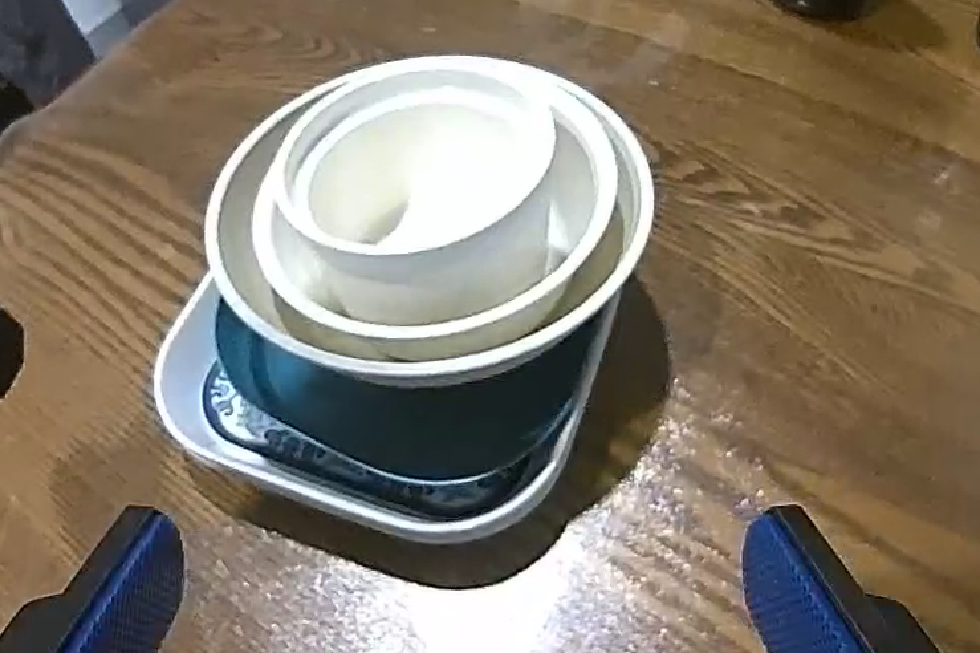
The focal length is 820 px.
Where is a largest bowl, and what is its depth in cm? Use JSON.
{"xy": [232, 267], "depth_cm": 24.2}
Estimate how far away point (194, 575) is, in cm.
25.5
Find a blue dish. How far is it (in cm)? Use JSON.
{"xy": [475, 429], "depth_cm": 23.9}
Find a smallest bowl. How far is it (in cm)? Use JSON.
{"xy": [417, 207], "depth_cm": 26.6}
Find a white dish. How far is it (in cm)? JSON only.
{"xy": [188, 351], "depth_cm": 28.7}
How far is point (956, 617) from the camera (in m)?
0.21
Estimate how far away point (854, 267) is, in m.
0.30
